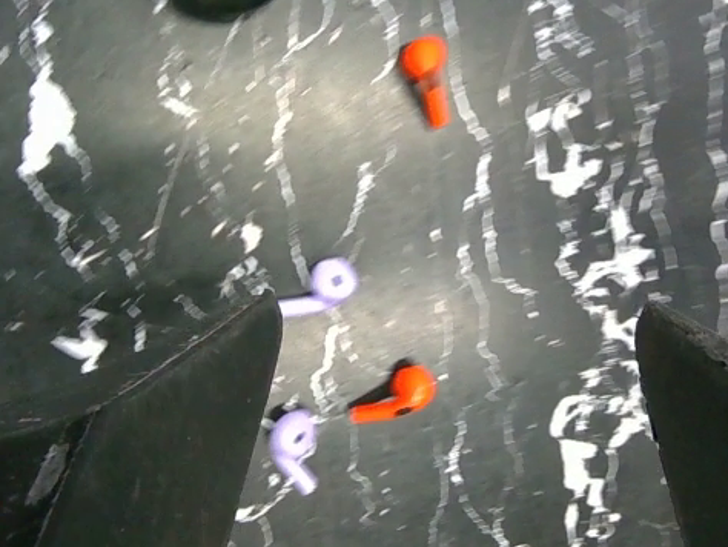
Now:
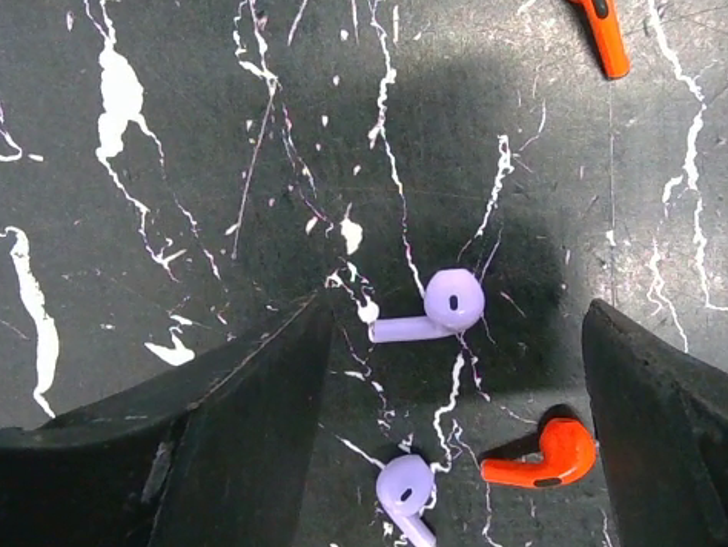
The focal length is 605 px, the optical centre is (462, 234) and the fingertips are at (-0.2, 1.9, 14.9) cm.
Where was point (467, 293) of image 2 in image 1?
[345, 276]
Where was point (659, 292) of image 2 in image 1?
[466, 271]
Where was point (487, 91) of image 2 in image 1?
[353, 133]
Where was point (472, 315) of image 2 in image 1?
[347, 293]
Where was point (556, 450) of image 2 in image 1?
[407, 388]
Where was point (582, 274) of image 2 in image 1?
[419, 260]
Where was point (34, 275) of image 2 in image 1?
out of view
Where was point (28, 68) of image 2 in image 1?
out of view
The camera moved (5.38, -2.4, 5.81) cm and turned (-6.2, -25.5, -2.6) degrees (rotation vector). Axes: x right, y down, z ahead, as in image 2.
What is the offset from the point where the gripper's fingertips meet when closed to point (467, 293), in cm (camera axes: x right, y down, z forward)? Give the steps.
Match in image 1: (345, 276)
Lens distortion: small
Without the rotation = (345, 276) rotated by (6.2, 25.5, 2.6) degrees = (619, 210)
Shift in x = 619 - 467 = 152 px
Pixels from centre = 619 - 462 = 157 px
Depth = (focal length * move right - pixels from centre * move ahead) / shift = (605 * 5.38 - 157 * 5.81) / 152 = (3254.9 - 912.17) / 152 = 2342.73 / 152 = 15.4 cm
Right of the camera = (x - centre x) * depth / focal length = (467 - 462) * 15.4 / 605 = 0.1 cm
Down from the camera = (y - centre y) * depth / focal length = (293 - 234) * 15.4 / 605 = 1.5 cm
From the fingertips = (right, down, depth) - fingertips = (0.1, 1.5, 15.4) - (-0.2, 1.9, 14.9) = (0.3, -0.4, 0.5) cm
If I closed now, would that point be between the fingertips? maybe
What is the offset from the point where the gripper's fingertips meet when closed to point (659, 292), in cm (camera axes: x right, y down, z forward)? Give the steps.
Match in image 1: (466, 271)
Lens distortion: small
Without the rotation = (466, 271) rotated by (6.2, 25.5, 2.6) degrees = (755, 212)
Shift in x = 755 - 659 = 96 px
Pixels from centre = 755 - 462 = 293 px
Depth = (focal length * move right - pixels from centre * move ahead) / shift = (605 * 5.38 - 293 * 5.81) / 96 = (3254.9 - 1702.33) / 96 = 1552.57 / 96 = 16.2 cm
Right of the camera = (x - centre x) * depth / focal length = (659 - 462) * 16.2 / 605 = 5.3 cm
Down from the camera = (y - centre y) * depth / focal length = (292 - 234) * 16.2 / 605 = 1.6 cm
From the fingertips = (right, down, depth) - fingertips = (5.3, 1.6, 16.2) - (-0.2, 1.9, 14.9) = (5.5, -0.3, 1.3) cm
If I closed now, would that point be between the fingertips? no
